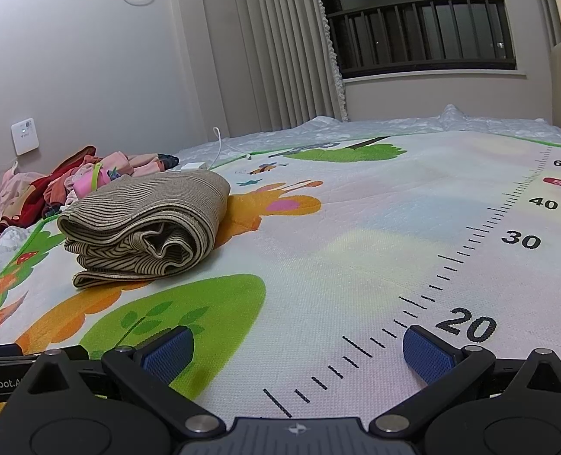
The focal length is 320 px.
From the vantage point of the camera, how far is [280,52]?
2.151 m

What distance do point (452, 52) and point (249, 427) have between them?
7.641 feet

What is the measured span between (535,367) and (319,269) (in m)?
0.163

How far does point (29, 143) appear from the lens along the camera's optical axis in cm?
114.2

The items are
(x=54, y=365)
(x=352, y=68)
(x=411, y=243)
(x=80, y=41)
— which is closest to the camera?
(x=54, y=365)

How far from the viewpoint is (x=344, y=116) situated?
2.147 metres

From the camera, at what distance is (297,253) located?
0.248 m

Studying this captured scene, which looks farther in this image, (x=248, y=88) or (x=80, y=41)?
(x=248, y=88)

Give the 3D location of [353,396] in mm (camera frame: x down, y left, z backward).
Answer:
(69, -30, -116)

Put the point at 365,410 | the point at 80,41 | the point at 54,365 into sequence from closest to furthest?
the point at 54,365
the point at 365,410
the point at 80,41

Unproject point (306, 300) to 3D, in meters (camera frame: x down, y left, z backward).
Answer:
(0.043, -0.015, -0.187)

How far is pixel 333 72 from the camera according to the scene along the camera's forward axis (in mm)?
2034

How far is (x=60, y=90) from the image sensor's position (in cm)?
123.2

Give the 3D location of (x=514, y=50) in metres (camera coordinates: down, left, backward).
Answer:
(-1.121, -1.387, -1.338)

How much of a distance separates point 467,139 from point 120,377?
62.0 cm

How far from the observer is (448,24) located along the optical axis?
161.2 centimetres

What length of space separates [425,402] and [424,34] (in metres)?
2.350

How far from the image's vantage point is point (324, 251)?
24.1 centimetres

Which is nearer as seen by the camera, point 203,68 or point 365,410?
point 365,410

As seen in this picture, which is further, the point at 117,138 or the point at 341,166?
the point at 117,138

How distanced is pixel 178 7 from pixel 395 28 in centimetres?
145.7

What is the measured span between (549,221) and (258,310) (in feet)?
0.804

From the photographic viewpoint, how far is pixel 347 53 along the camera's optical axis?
6.930ft
